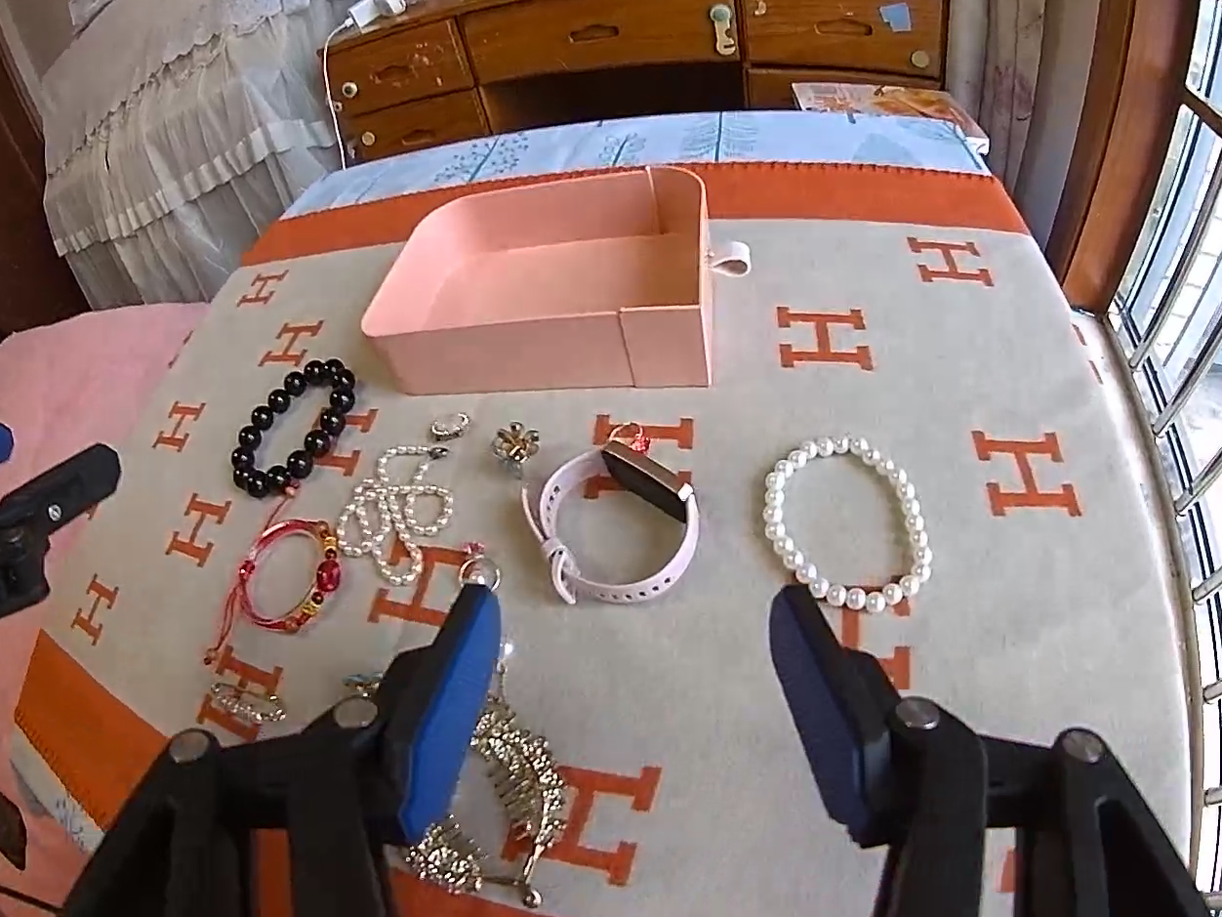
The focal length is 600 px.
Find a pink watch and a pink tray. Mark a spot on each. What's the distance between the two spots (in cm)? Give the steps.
Pink watch: at (640, 475), depth ≈ 23.6 cm
Pink tray: at (575, 280), depth ≈ 34.6 cm
Offset in the image plane ≈ 11.5 cm
Depth offset = 34.6 - 23.6 = 11.0 cm
Straight-line distance = √(offset in the image plane² + depth offset²) = √(11.5² + 11.0²) = 15.9 cm
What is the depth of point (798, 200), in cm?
36.5
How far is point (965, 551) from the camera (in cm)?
21.0
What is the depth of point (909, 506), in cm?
22.3
